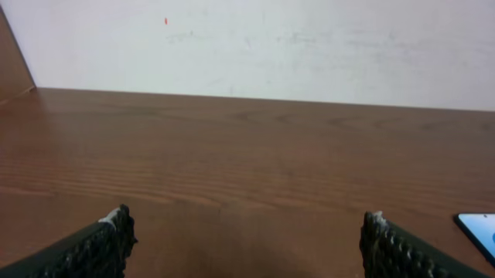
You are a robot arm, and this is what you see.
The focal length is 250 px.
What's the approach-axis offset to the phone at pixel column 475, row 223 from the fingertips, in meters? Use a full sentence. Looking down the gripper's axis, the fingertips are behind the phone at pixel column 475, row 223 by 0.153m.
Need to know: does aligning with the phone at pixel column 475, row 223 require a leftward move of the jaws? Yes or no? No
